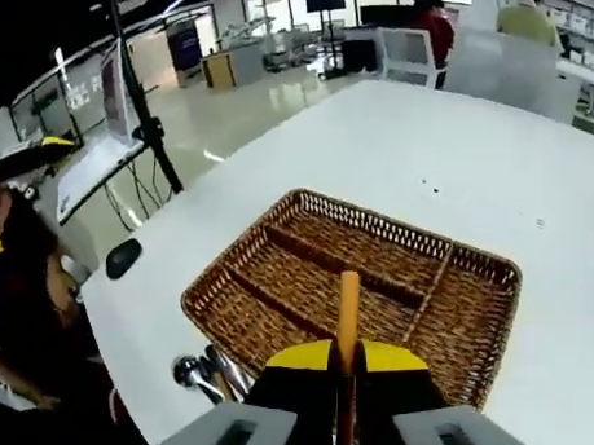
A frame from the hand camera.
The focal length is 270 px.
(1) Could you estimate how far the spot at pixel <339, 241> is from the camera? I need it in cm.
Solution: 39.6 cm
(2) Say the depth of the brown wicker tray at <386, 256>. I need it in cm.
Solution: 35.6 cm
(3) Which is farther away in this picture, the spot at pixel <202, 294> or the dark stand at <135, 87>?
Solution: the dark stand at <135, 87>
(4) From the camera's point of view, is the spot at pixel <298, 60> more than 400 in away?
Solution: nope
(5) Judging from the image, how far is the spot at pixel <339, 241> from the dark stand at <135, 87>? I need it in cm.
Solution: 66.2 cm
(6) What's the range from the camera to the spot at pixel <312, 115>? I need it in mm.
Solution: 780 mm
